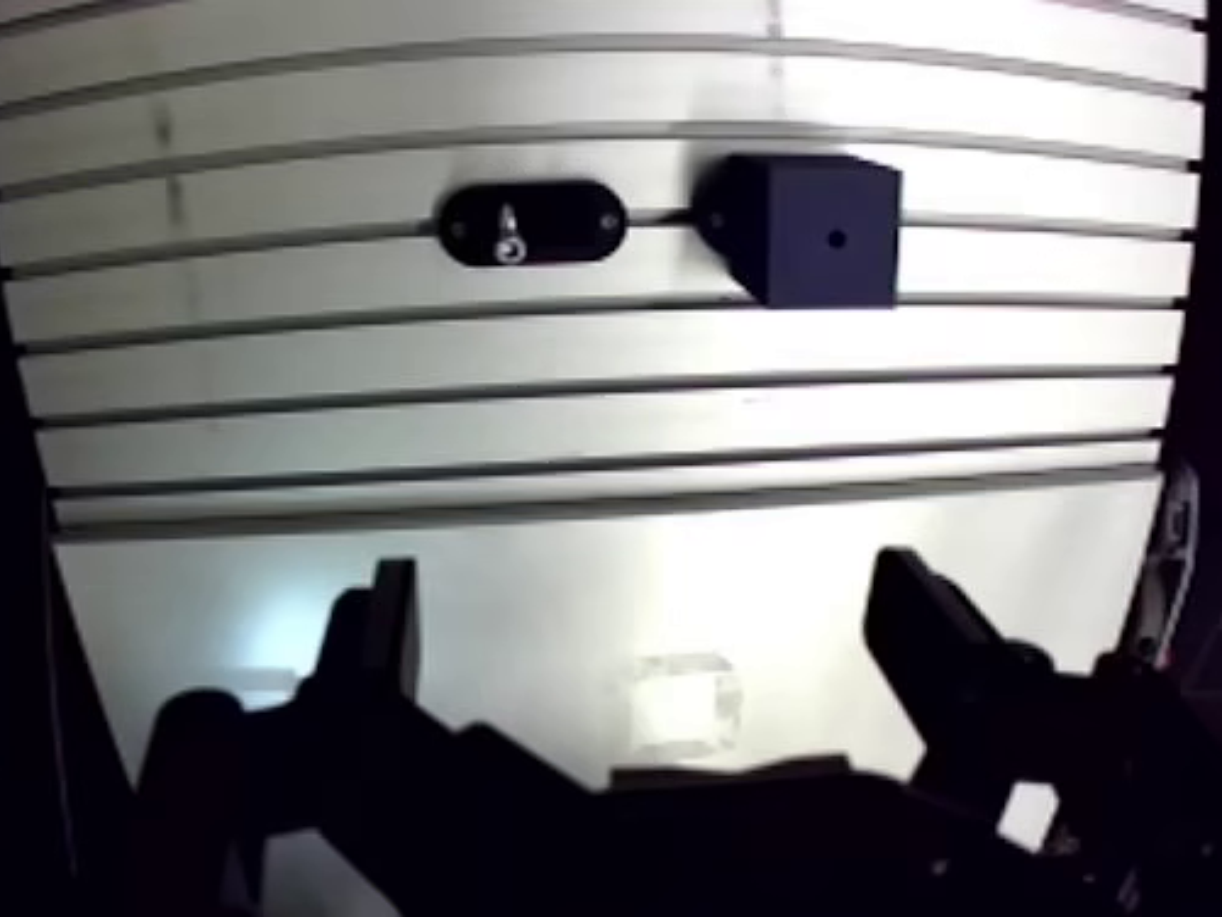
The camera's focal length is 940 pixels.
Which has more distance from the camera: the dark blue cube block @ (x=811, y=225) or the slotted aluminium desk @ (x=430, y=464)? The slotted aluminium desk
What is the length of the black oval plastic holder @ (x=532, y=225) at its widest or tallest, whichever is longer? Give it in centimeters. Roughly 10.6 centimetres
